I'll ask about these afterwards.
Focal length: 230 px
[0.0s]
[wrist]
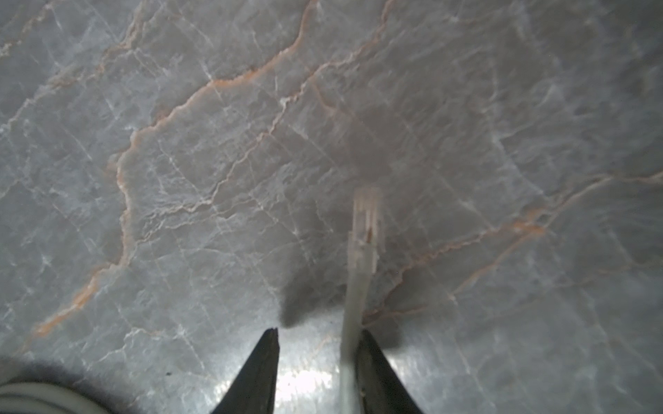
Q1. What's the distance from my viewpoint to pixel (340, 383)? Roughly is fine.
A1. 0.10 metres.

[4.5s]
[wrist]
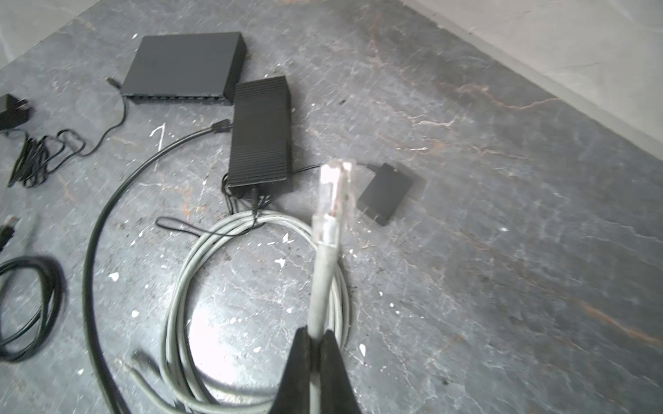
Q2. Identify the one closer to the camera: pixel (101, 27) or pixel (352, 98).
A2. Pixel (352, 98).

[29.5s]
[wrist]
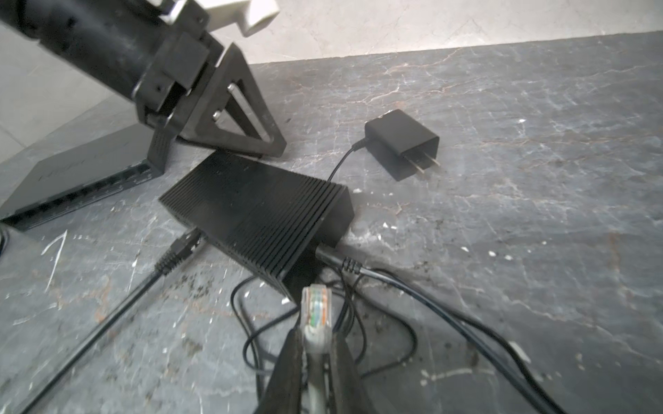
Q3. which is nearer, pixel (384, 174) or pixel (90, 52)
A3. Pixel (90, 52).

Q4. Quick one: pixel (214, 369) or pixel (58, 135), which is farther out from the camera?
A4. Pixel (58, 135).

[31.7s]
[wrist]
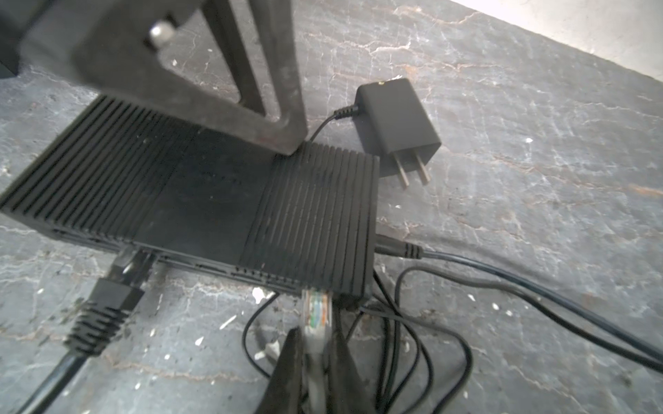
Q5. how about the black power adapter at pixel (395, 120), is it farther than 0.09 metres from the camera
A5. Yes.

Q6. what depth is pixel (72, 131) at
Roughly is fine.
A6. 0.09 metres.

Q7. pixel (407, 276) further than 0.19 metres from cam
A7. No.

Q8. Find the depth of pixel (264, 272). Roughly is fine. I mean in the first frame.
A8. 0.10 metres.

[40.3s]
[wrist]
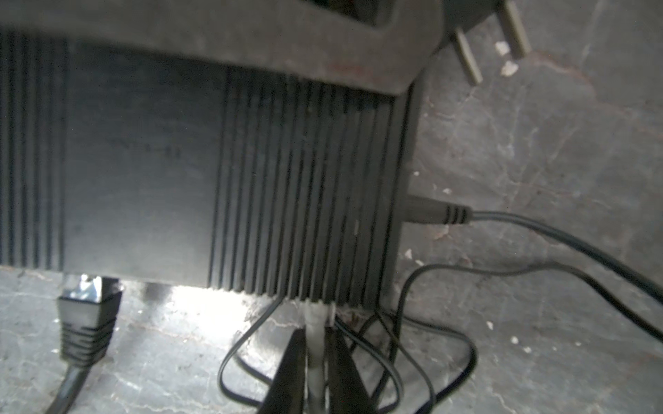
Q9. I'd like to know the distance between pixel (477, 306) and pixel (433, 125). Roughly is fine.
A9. 0.07 metres.

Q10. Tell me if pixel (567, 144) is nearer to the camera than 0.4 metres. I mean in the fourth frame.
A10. Yes.

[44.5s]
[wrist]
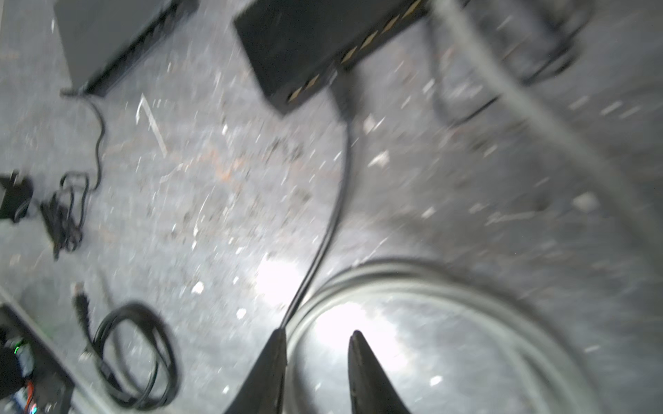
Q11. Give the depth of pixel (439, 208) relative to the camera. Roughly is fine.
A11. 0.15 metres.

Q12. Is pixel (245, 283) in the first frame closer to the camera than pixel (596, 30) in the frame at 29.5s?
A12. Yes.

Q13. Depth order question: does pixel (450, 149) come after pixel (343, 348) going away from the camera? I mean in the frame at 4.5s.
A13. Yes.

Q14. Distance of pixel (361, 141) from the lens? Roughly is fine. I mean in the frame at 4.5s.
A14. 0.29 metres.

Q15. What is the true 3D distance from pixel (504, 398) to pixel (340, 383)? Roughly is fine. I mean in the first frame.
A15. 0.07 metres.

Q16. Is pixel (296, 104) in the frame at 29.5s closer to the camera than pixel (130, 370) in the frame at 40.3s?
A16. No.

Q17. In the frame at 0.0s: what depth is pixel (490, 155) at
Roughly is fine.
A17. 0.09 metres.

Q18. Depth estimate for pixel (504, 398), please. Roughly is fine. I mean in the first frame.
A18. 0.10 metres.

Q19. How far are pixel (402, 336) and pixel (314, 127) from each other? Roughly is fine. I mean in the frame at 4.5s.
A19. 0.24 metres.

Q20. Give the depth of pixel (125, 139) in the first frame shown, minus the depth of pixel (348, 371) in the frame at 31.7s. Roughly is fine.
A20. 0.03 metres.

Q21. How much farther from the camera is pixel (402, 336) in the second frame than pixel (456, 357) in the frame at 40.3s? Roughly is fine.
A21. 0.11 metres.

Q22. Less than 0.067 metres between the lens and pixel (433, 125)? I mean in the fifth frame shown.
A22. No.

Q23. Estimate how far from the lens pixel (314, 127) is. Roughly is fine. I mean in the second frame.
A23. 0.30 metres.

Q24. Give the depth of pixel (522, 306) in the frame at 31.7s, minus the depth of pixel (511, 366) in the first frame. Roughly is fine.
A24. 0.04 metres.

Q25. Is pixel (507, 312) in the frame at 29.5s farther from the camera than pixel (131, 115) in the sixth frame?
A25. No.

